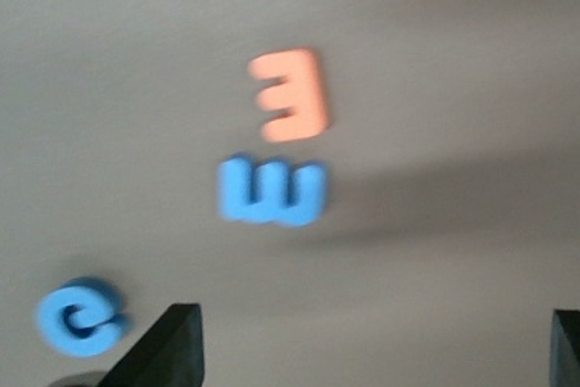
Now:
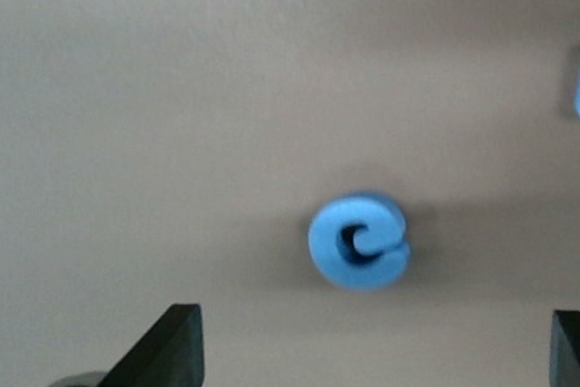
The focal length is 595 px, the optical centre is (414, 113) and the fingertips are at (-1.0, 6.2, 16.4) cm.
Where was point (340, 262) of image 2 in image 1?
[63, 336]
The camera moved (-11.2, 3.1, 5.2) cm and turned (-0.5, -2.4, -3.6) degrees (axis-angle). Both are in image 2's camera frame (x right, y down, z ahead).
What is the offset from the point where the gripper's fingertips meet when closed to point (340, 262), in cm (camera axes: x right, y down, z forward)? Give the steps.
Match in image 1: (63, 336)
Lens distortion: small
With the camera's turn undone = (63, 336) rotated by (0.5, 2.4, 3.6) degrees = (84, 304)
Shift in x = 84 - 340 = -256 px
Pixels from centre = 84 - 414 = -330 px
Depth = (focal length * move right - pixels from centre * move ahead) / shift = (595 * (-11.2) - (-330) * 5.2) / (-256) = (-6664 - (-1716)) / (-256) = -4948 / (-256) = 19.3 cm
Right of the camera = (x - centre x) * depth / focal length = (340 - 414) * 19.3 / 595 = -2.4 cm
Down from the camera = (y - centre y) * depth / focal length = (262 - 113) * 19.3 / 595 = 4.8 cm
Offset = (right, down, depth) - fingertips = (-2.4, 4.8, 19.3) - (-1.0, 6.2, 16.4) = (-1.4, -1.4, 2.9) cm
Between the fingers? no
